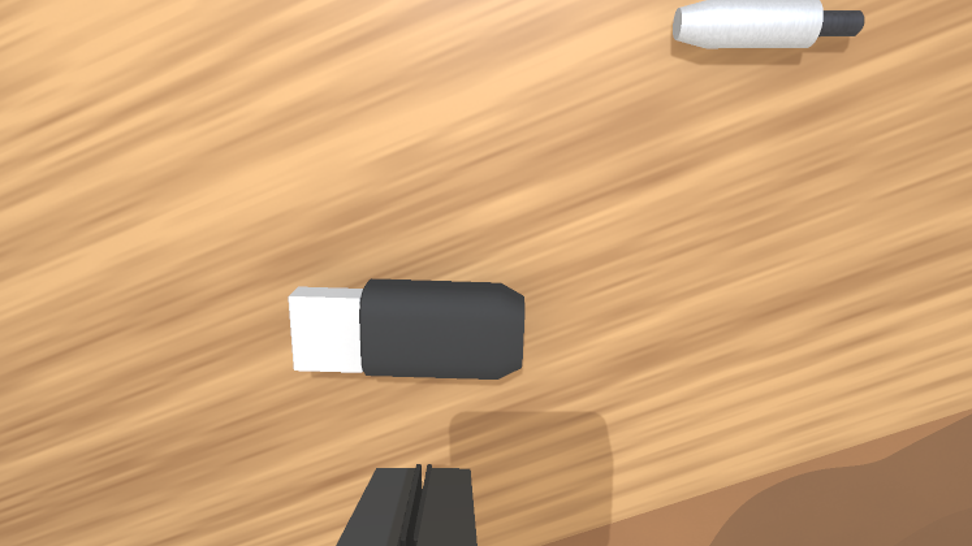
horizontal and vertical TCP correction for the plug at pixel 761,22 (centimetres; use signs: + is right and up) ... [6.9, 7.8]
the plug at pixel 409,329 approach depth from the fingertips (centimetres) ... 4.4
the spot at pixel 74,189 from fingertips, gripper axes (centimetres; count right and up and forward as positive) ... [-9.4, 4.0, 6.0]
end effector approach offset of the plug at pixel 761,22 (centimetres) ... 5.1
forward gap from the fingertips along the tool axis to the spot at pixel 91,365 (centimetres) ... 6.0
